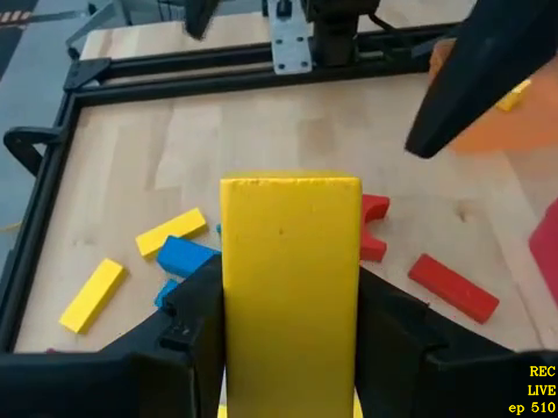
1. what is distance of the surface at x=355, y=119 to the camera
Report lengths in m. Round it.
Approx. 0.49 m.
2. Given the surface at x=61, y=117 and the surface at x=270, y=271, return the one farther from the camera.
The surface at x=61, y=117.
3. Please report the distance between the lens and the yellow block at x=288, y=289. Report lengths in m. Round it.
Approx. 0.08 m.
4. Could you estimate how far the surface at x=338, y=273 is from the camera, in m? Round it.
Approx. 0.08 m.
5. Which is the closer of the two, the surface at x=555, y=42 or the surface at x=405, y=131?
The surface at x=555, y=42.
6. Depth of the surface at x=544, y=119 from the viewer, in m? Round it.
Approx. 0.41 m.
